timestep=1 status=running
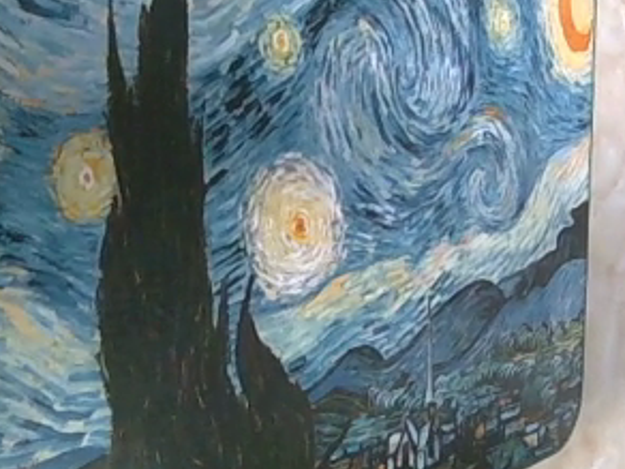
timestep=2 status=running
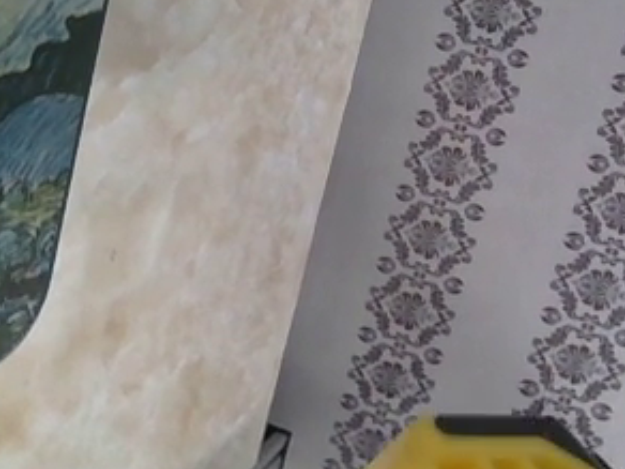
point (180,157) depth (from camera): 37 cm
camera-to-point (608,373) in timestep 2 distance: 63 cm
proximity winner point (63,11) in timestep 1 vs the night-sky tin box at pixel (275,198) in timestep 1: Point (63,11) in timestep 1
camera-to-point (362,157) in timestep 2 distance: 67 cm
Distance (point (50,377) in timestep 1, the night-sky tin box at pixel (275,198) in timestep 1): 5 cm
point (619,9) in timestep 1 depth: 41 cm
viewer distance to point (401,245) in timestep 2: 67 cm
